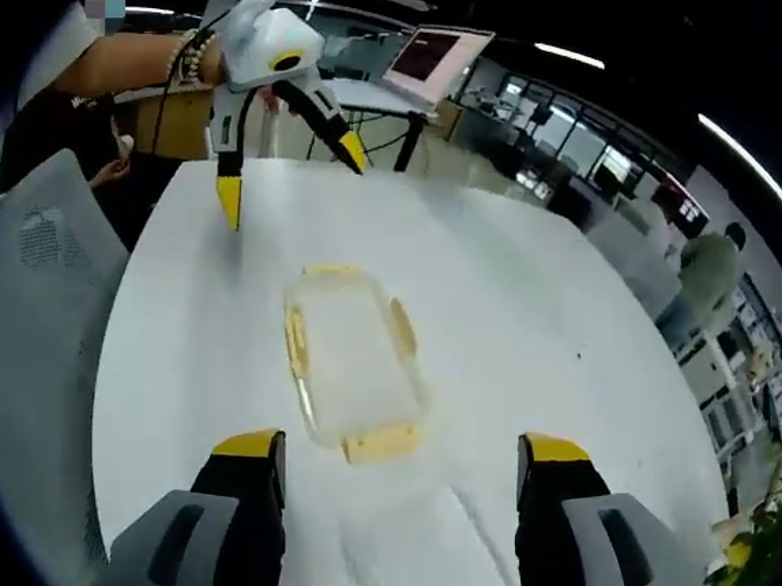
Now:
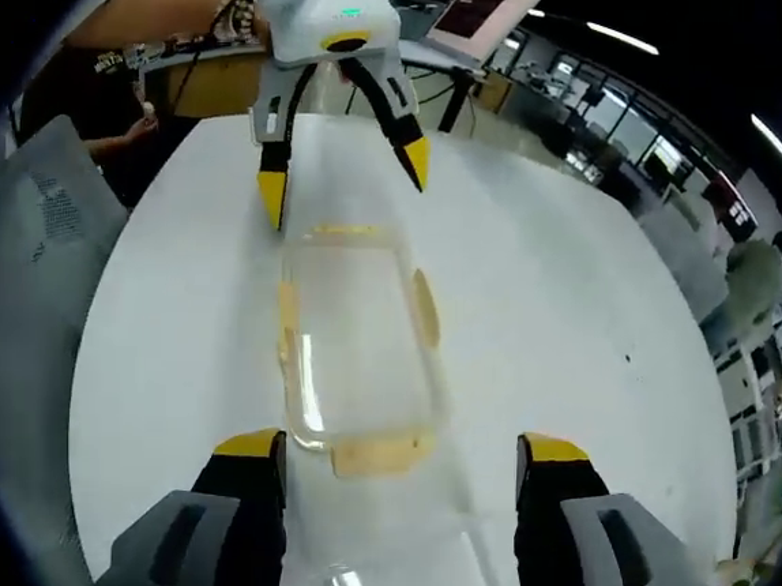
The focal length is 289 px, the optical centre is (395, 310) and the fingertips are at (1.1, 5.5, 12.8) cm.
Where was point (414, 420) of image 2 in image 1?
[405, 414]
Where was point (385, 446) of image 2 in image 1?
[386, 435]
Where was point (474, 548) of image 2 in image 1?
[469, 513]
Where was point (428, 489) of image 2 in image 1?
[424, 468]
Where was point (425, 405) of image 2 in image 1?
[413, 402]
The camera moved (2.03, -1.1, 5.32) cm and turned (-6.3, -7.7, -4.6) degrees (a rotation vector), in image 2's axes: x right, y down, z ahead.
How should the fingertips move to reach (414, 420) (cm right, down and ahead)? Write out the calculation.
Same point in image 1: (405, 414)
Lens distortion: small
Corrected for the turn = (405, 414) rotated by (6.3, 7.7, 4.6) degrees = (436, 382)
Parallax in y = 382 − 420 = -38 px
Pixels from centre = 382 − 310 = 72 px
Depth = (focal length × move down − pixels from centre × move ahead) ÷ parallax = (289 × (-1.1) − 72 × 5.32) ÷ (-38) = (-317.9 − 383.04) ÷ (-38) = -700.94 ÷ (-38) = 18.4 cm
Right of the camera ≈ 1.3 cm
Down from the camera ≈ 7.4 cm
Offset = (right, down, depth) − fingertips = (1.3, 7.4, 18.4) − (1.1, 5.5, 12.8) = (0.2, 1.9, 5.6) cm
Would closing now pinch that exact spot? no
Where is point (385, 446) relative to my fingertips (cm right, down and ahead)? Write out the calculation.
Same point in image 1: (386, 435)
Lens distortion: small
Corrected for the turn = (386, 435) rotated by (6.3, 7.7, 4.6) degrees = (416, 400)
Parallax in y = 400 − 446 = -46 px
Pixels from centre = 400 − 310 = 90 px
Depth = (focal length × move down − pixels from centre × move ahead) ÷ parallax = (289 × (-1.1) − 90 × 5.32) ÷ (-46) = (-317.9 − 478.8) ÷ (-46) = -796.7 ÷ (-46) = 17.3 cm
Right of the camera ≈ -0.6 cm
Down from the camera ≈ 8.9 cm
Offset = (right, down, depth) − fingertips = (-0.6, 8.9, 17.3) − (1.1, 5.5, 12.8) = (-1.7, 3.4, 4.5) cm
Would closing now pinch that exact spot? no
